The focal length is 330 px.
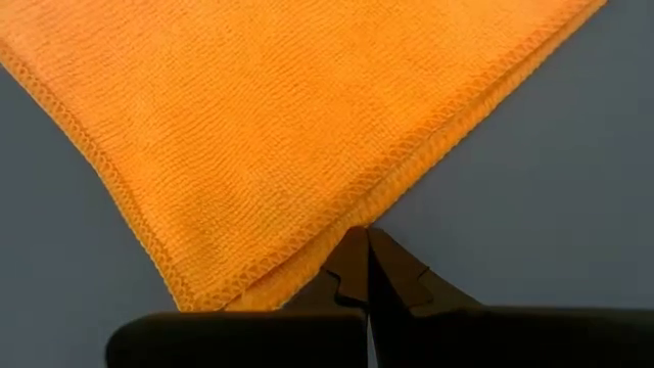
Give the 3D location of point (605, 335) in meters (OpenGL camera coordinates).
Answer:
(0.029, -0.016, -0.035)

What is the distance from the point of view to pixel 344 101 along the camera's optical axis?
10.8 centimetres

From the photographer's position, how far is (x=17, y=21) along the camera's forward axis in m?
0.115

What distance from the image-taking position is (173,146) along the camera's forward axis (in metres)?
0.110

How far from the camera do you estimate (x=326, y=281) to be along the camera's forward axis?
2.70 inches

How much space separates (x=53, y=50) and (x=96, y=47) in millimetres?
15

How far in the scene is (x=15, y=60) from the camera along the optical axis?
114 millimetres

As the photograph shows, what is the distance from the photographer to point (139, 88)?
113 millimetres

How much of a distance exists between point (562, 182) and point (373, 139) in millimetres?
60

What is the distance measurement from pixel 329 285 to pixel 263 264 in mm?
41

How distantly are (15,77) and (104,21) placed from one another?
0.036 meters

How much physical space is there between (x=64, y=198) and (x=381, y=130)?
0.372ft

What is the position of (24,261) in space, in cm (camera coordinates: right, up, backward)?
(-10.7, -2.6, -11.6)

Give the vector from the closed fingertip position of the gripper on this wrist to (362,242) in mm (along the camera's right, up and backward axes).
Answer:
(-2, 3, 18)

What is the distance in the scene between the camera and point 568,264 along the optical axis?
100 mm

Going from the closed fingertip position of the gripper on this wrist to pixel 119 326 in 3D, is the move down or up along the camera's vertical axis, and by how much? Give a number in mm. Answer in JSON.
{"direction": "down", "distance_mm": 29}

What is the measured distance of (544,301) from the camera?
10.0 cm

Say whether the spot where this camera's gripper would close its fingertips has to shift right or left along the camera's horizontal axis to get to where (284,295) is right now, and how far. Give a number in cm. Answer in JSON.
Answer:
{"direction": "left", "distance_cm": 2.5}

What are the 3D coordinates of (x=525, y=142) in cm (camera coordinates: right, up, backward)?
(6.2, 1.4, -10.5)

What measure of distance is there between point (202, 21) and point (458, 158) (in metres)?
0.098

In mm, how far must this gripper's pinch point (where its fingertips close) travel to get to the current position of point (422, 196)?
24

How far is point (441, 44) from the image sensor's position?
10.7 centimetres
